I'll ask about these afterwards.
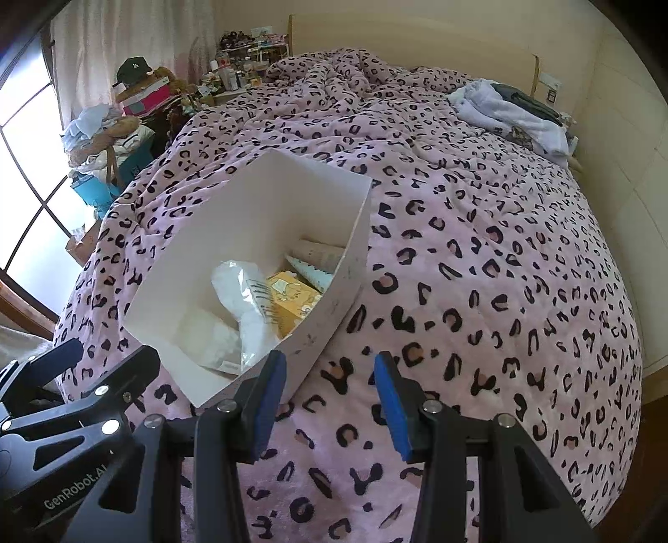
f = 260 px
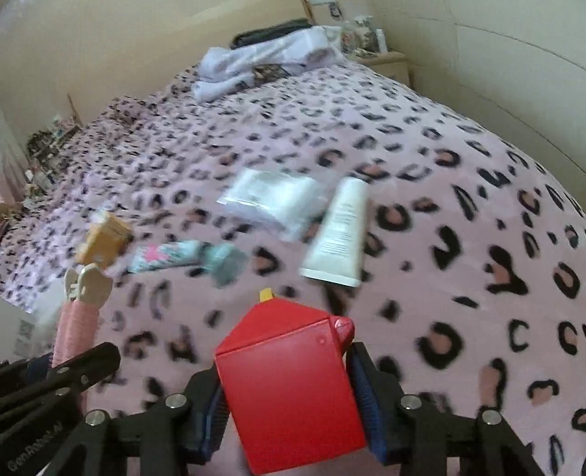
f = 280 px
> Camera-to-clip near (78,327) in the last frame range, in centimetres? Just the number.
12.1
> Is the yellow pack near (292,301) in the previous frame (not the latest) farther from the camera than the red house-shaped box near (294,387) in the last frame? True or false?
true
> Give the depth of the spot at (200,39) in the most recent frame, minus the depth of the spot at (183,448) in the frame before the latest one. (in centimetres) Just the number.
124.6
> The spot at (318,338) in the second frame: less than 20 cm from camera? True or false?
true
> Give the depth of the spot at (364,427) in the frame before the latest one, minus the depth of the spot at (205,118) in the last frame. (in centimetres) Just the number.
-44.9
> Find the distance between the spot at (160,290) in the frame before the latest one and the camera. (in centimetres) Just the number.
18.1
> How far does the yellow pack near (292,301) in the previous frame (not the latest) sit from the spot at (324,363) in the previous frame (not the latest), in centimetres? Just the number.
10.7
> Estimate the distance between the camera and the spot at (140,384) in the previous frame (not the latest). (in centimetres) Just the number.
9.2
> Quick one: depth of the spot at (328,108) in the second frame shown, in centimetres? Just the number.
49.0
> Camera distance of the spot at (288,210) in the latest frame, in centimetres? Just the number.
26.0
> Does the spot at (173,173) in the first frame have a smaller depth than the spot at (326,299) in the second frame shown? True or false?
false
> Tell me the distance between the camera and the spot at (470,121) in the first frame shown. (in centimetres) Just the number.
68.2
